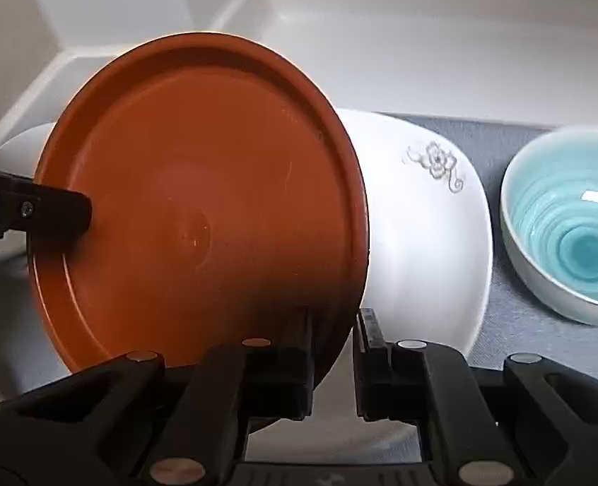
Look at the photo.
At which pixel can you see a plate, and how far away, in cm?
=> 201,202, 17.9 centimetres
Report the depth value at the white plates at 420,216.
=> Approximately 29.5 centimetres.
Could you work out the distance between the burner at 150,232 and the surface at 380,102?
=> Can't see any burner.
